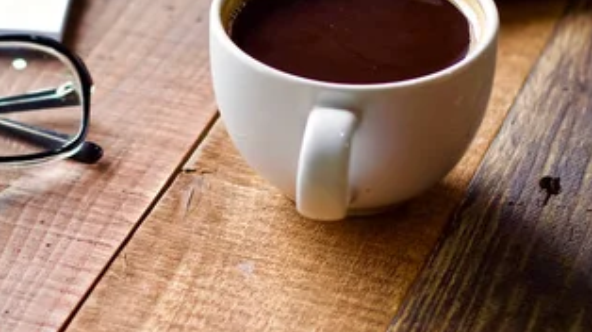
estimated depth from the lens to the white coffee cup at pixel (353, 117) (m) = 0.57
